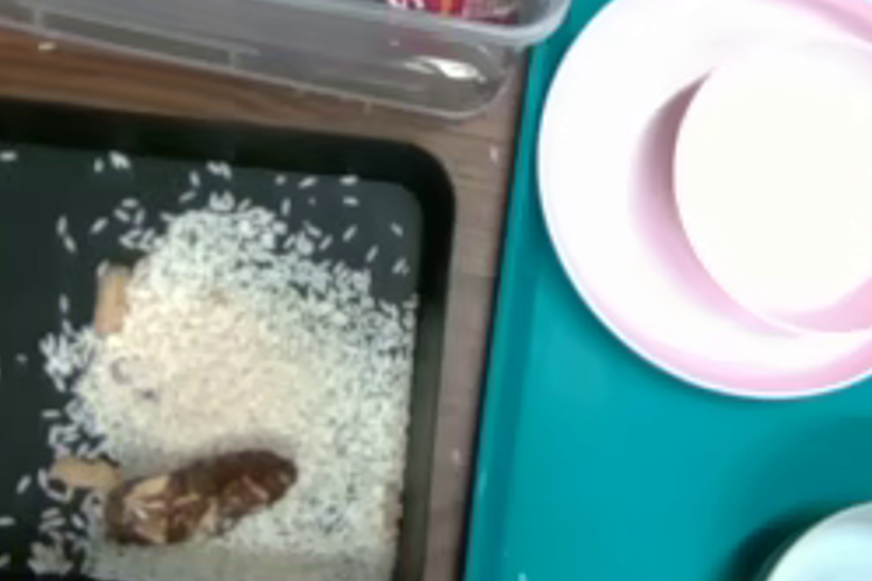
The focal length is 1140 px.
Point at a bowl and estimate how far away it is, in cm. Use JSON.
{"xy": [828, 176], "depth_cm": 47.9}
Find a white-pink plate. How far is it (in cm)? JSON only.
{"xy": [719, 5], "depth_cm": 48.8}
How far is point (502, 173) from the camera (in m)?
0.483
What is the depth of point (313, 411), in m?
0.449
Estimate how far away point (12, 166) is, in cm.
46.4
